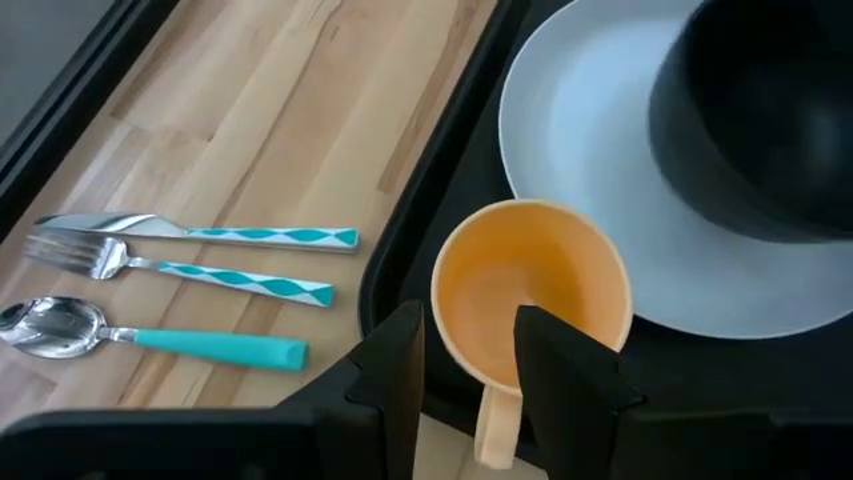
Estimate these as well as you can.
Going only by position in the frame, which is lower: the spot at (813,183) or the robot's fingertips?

The robot's fingertips

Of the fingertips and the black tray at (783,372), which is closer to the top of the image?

The fingertips

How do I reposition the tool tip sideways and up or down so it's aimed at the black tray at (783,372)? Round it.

Right: 8 inches, then down: 4 inches

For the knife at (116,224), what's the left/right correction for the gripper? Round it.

Left: 9 inches

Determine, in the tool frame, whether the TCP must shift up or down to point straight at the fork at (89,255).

Down

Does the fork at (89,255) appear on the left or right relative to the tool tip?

Left

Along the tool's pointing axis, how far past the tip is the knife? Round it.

7 inches

